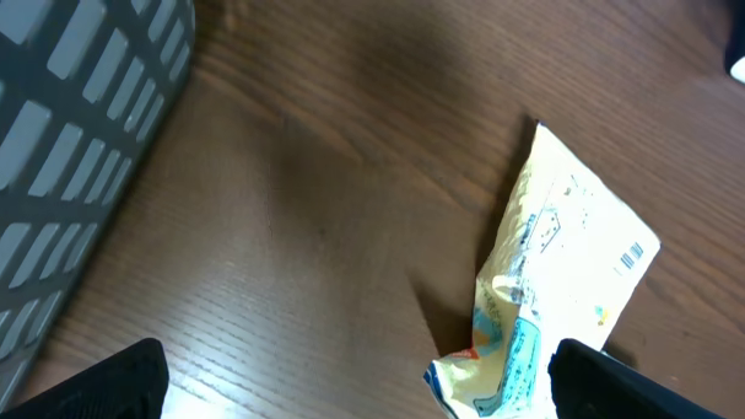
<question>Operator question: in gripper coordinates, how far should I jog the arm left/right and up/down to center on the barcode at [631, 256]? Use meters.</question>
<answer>0.185 meters right, 0.064 meters down</answer>
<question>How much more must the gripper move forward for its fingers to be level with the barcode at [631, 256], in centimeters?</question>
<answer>15.6 centimeters</answer>
